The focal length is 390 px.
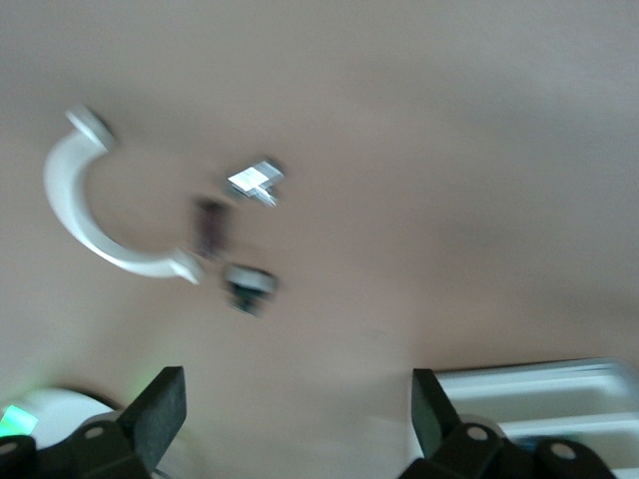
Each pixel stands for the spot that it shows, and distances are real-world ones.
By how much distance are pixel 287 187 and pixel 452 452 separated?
0.343 m

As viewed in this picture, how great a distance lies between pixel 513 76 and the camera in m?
0.353

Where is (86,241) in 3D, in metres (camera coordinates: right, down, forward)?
(-0.261, -0.002, 0.424)

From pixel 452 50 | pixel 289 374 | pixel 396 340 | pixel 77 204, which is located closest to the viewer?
pixel 452 50

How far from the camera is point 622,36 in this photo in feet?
1.103

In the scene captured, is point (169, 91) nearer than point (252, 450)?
Yes

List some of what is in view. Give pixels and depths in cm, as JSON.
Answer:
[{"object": "brown block", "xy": [211, 226], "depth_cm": 41.6}]

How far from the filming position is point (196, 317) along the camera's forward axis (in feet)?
1.676

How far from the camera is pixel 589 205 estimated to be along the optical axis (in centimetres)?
42.3

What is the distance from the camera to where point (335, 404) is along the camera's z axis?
60.8cm

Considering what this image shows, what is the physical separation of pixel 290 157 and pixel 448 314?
294mm

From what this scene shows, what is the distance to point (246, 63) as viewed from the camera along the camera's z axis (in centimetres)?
34.8

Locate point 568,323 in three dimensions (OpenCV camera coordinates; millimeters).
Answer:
(333, 108, 519)

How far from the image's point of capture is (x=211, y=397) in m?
0.599

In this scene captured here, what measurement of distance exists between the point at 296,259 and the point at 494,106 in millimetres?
265

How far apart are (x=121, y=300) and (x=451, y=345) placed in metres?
0.448

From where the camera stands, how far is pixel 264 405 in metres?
0.609

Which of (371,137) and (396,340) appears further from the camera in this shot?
(396,340)
